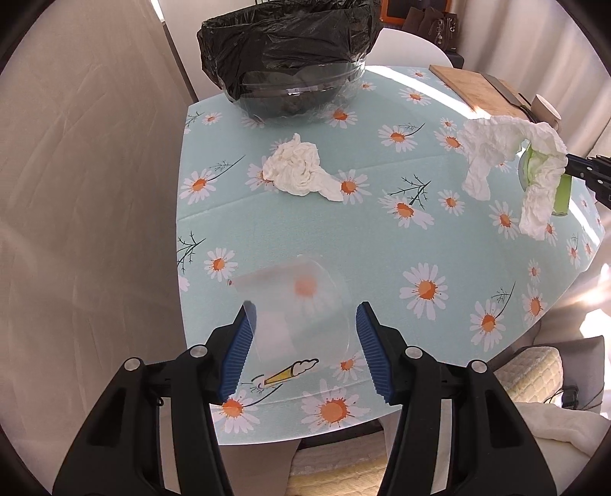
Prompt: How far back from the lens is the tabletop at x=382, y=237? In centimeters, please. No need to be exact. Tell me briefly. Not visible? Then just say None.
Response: Close to 26 cm.

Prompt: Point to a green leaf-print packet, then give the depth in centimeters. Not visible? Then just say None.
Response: None

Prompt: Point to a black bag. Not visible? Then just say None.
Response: x=290, y=57

